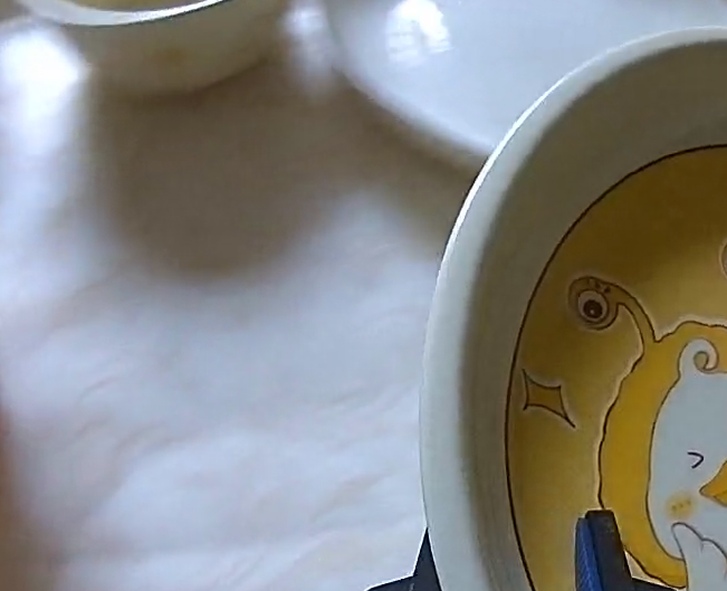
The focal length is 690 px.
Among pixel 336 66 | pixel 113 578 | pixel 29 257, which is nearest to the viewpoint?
pixel 113 578

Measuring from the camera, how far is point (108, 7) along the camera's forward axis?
0.243 metres

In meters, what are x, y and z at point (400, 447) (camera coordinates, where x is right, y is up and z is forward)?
(0.010, -0.044, 0.199)

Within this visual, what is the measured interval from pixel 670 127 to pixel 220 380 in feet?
0.469

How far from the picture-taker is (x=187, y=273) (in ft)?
0.715

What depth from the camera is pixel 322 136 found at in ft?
0.799

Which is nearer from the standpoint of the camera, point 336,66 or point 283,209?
point 283,209

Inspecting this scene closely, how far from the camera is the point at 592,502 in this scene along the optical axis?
11.8 centimetres

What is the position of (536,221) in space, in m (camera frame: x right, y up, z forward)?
(0.032, 0.014, 0.126)

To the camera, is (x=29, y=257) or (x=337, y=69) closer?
(x=29, y=257)

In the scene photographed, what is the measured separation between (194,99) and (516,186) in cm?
17.0

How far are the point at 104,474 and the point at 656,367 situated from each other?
0.155m

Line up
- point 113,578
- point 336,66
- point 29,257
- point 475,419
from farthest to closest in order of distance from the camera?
point 336,66 → point 29,257 → point 113,578 → point 475,419

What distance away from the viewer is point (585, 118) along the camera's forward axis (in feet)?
0.416

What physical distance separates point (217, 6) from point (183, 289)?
0.287 feet

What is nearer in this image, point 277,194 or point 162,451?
point 162,451

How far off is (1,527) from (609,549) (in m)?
0.176

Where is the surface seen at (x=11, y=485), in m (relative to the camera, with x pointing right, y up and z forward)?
(-0.111, -0.053, 0.187)

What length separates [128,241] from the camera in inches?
8.71

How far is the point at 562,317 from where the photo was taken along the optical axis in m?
0.131

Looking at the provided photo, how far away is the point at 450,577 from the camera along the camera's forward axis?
0.088 meters

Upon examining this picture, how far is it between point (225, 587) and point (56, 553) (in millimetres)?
53

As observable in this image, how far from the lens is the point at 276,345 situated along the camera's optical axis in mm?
210
